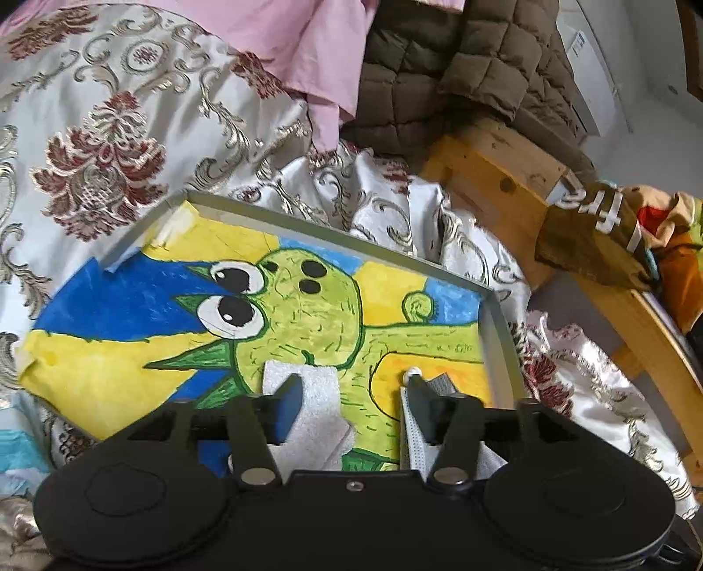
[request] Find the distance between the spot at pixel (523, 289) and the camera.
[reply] Roughly 0.331 metres.
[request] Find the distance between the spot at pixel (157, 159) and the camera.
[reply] Roughly 0.284 metres.
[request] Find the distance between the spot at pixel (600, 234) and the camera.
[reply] Roughly 0.314 metres.
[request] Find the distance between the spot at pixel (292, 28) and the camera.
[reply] Roughly 0.507 metres.
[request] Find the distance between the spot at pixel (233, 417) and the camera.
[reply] Roughly 0.084 metres.
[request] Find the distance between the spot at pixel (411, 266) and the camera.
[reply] Roughly 0.327 metres.
